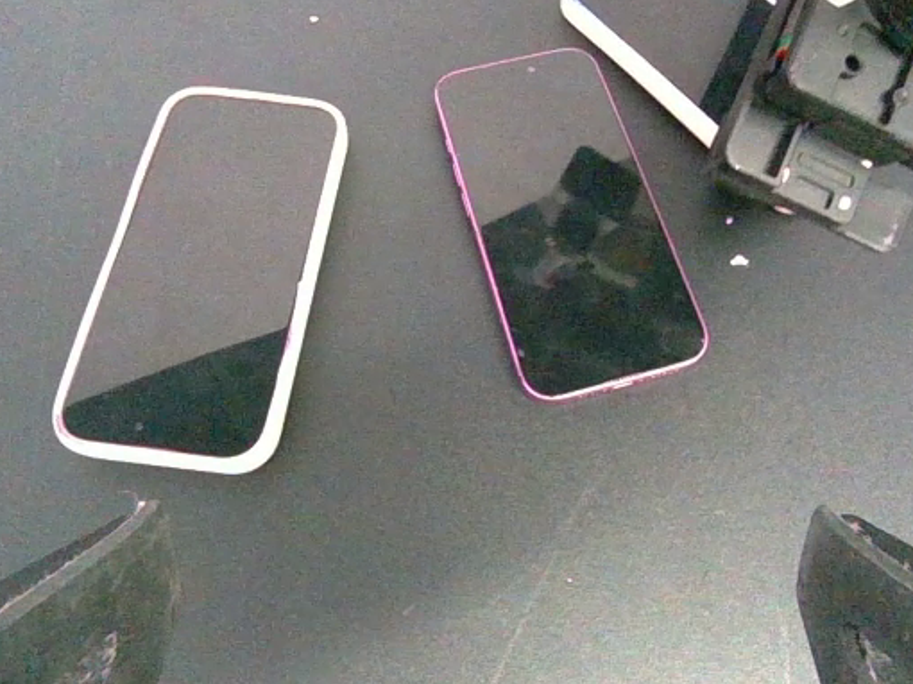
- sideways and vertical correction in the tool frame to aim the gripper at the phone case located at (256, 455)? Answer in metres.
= left 0.077 / down 0.073
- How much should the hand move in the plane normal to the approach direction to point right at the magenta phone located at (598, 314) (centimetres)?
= right 3.9 / down 4.2
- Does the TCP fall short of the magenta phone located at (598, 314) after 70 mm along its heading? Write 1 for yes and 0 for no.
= 1
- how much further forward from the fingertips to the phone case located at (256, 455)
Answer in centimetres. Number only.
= 11.5
